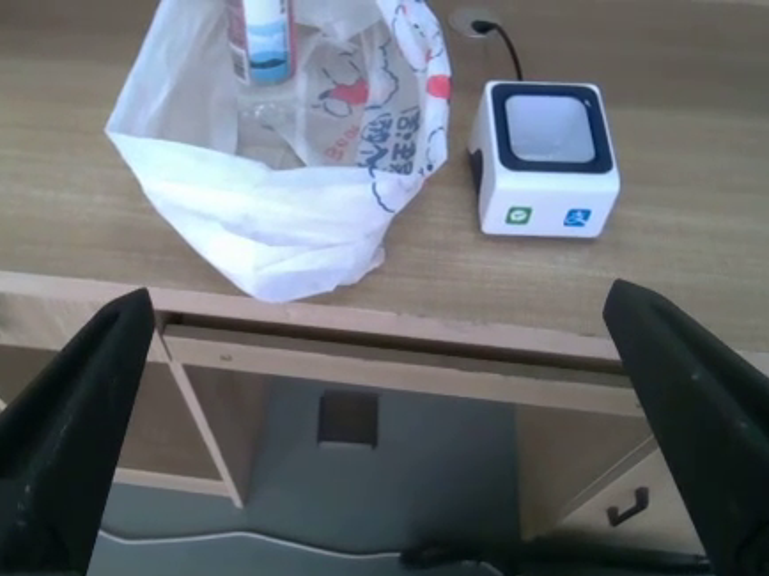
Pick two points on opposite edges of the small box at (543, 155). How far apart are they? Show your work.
Real size ≈ 12.2 cm
Endpoints: (543, 84), (543, 234)
Size in the image = 234 − 84 = 150 px
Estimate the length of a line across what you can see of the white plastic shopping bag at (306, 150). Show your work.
Real size ≈ 23.3 cm
Endpoints: (117, 150), (445, 150)
Size in the image = 445 − 117 = 328 px
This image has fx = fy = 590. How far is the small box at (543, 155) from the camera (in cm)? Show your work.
Distance = focal length × real size / size in the image = 590 × 12.2 / 150 = 48.0 cm
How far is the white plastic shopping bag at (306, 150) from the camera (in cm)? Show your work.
Distance = focal length × real size / size in the image = 590 × 23.3 / 328 = 41.9 cm
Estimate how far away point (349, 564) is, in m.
1.014
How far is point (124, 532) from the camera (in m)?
1.040
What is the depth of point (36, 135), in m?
0.529
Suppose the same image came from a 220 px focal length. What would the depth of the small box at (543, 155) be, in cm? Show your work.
Distance = focal length × real size / size in the image = 220 × 12.2 / 150 = 17.9 cm
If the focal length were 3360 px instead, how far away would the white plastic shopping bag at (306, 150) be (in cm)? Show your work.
Distance = focal length × real size / size in the image = 3360 × 23.3 / 328 = 238.7 cm
